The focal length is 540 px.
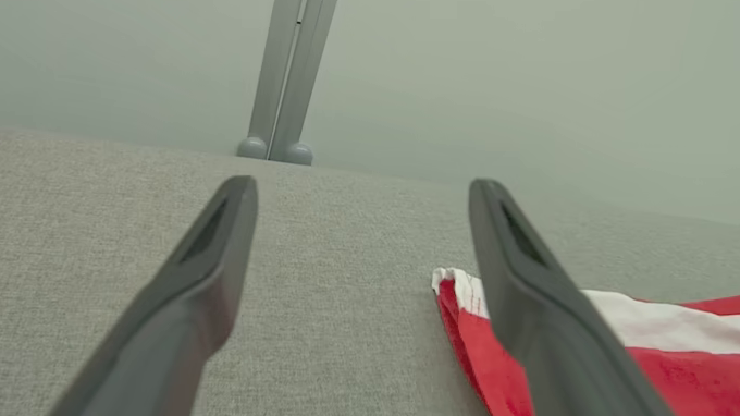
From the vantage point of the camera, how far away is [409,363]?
0.272 metres

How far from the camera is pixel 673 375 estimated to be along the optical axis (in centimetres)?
31.5

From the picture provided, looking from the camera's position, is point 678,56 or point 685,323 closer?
point 685,323

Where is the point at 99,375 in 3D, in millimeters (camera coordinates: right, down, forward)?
(-32, 20, 64)

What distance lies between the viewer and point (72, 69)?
0.619 m

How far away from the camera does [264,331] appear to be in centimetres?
26.1

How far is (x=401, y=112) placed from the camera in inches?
29.78

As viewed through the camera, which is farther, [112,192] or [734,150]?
[734,150]

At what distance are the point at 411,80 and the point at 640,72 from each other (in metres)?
0.367

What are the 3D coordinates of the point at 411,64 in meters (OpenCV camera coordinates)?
(0.058, -0.197, 0.719)

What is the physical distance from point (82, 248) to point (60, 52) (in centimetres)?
44.9

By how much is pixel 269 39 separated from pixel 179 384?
0.640 metres

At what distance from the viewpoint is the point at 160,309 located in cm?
7.3

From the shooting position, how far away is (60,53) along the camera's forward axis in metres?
0.606

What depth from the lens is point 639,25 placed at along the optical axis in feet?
2.524

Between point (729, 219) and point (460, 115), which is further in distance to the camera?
point (729, 219)

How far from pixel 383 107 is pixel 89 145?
44.2cm

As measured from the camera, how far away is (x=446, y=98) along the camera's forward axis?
29.97 inches

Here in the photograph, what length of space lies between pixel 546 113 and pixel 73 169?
2.230 feet

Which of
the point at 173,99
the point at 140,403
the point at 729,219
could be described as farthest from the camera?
the point at 729,219

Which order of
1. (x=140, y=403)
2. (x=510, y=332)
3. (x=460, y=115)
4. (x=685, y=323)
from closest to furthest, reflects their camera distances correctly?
(x=140, y=403), (x=510, y=332), (x=685, y=323), (x=460, y=115)

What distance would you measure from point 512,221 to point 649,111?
889 millimetres

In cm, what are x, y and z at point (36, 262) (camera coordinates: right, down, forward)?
(-16.4, 2.7, 25.5)
